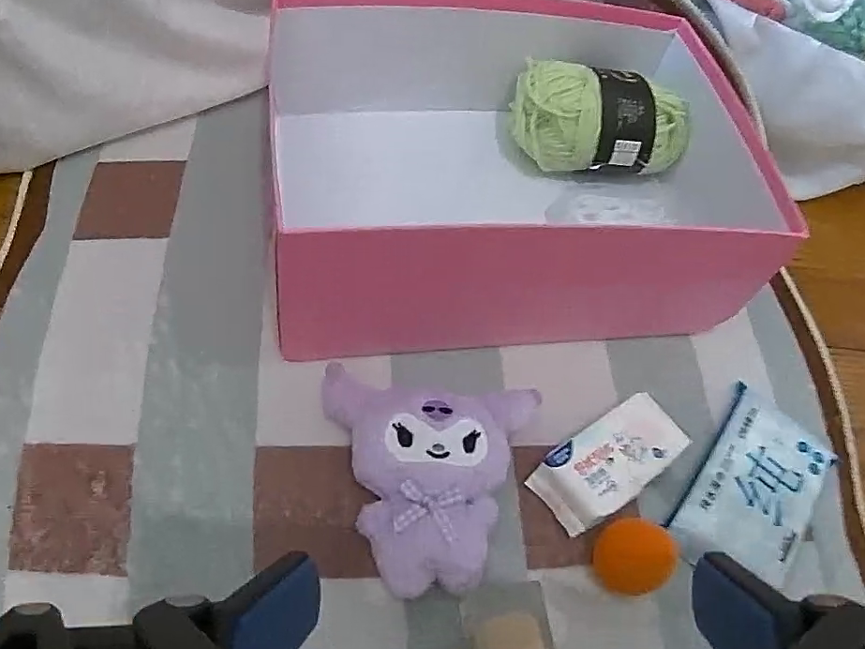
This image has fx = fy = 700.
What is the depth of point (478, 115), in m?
0.475
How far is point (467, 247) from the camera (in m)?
0.301
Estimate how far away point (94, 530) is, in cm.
28.9
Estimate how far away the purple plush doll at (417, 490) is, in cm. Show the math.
Real size ≈ 9.9 cm
Edge pixels: (403, 600), (431, 390)
Apparent size = √((431 - 403)² + (600 - 390)²) = 212 px
Depth = focal length · real size / apparent size = 700 · 9.9 / 212 = 32.7 cm
